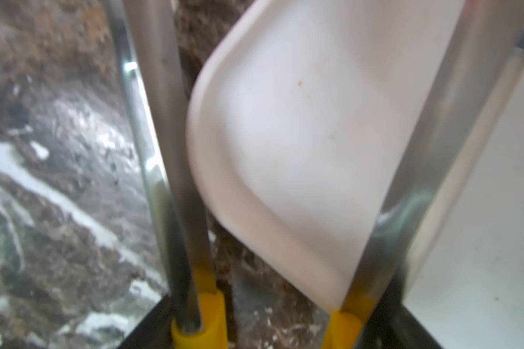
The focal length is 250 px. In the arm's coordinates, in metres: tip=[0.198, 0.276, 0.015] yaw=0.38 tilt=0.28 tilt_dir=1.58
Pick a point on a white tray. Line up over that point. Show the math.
White tray: pixel (313, 84)
Where the gripper would land: (276, 283)
Offset right in the picture ≈ 0.011 m
Offset up in the picture ≈ 0.072 m
Picture right, in the arm's axes = (cos(yaw), sin(yaw)) = (cos(0.38), sin(0.38)) = (0.929, 0.371)
Picture up, in the arm's axes = (-sin(yaw), cos(yaw)) = (-0.371, 0.929)
Move = offset right * picture right + offset up * picture up = 0.011 * (0.929, 0.371) + 0.072 * (-0.371, 0.929) = (-0.016, 0.071) m
Goal = tip + move = (0.198, 0.276) + (-0.016, 0.071) = (0.182, 0.347) m
Distance to move = sqrt((-0.016)^2 + 0.071^2) = 0.073 m
Lined up before moving (within 0.02 m)? 0.073 >= 0.02, so no
